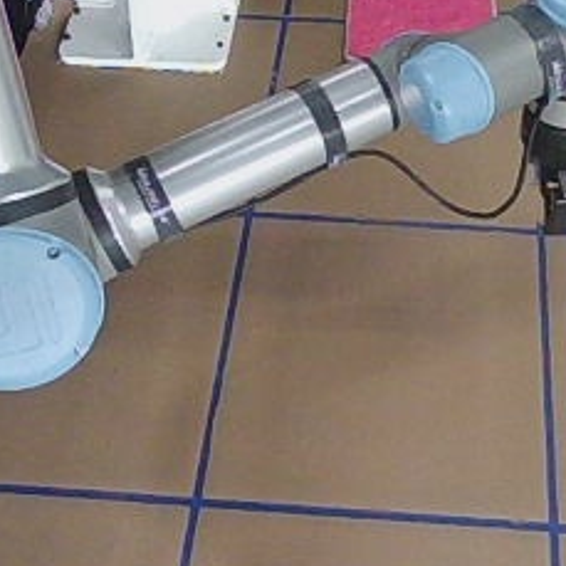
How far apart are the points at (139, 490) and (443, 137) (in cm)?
57.2
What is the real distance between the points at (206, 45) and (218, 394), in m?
0.59
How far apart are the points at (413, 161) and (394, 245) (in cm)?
15.1
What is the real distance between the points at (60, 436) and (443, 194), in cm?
58.8
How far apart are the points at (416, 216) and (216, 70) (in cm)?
40.7
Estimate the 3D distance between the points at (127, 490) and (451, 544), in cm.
36.8
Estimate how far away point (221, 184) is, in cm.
78.8
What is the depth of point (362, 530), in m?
1.00
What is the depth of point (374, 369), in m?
1.12
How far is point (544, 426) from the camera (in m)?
1.08
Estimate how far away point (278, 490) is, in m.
1.03
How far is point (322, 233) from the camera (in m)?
1.23
